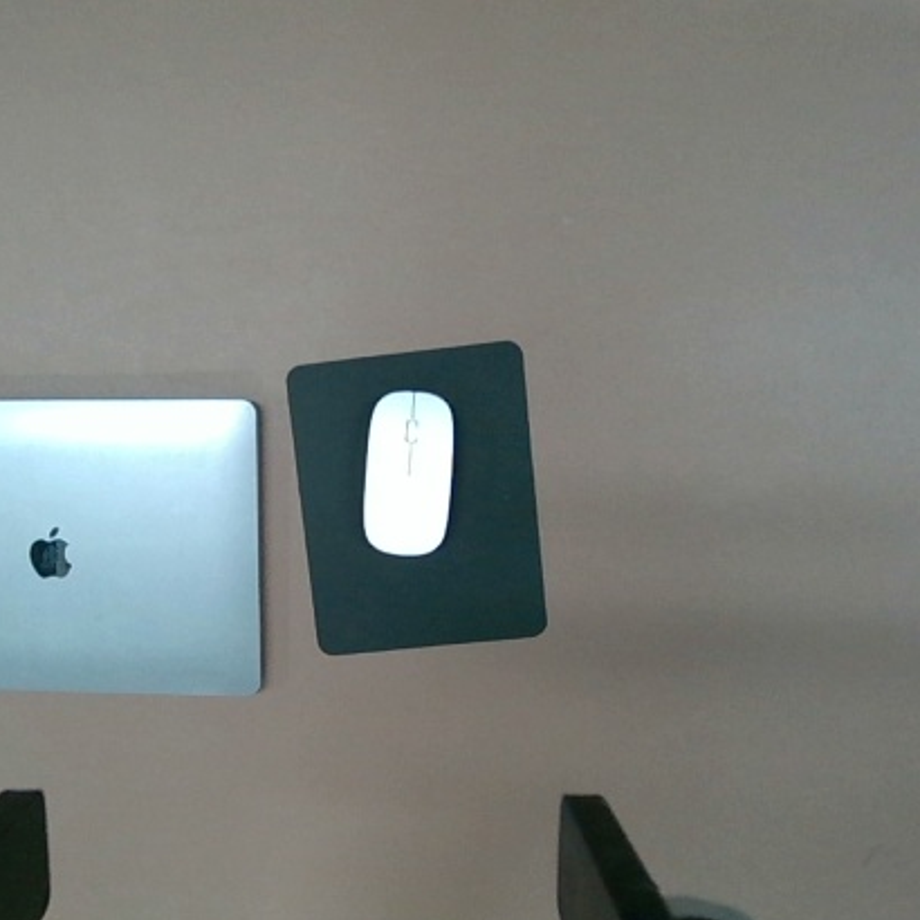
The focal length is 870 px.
Suppose the mouse at x=411, y=422 and the silver laptop at x=43, y=544 swapped spots. In the image, which side of the silver laptop at x=43, y=544 would the mouse at x=411, y=422 then be on: right or left?
Answer: left
In a mirrored, selfie-style preview of this shot, which way from the silver laptop at x=43, y=544 is the mouse at x=411, y=422: left or right?
Answer: left
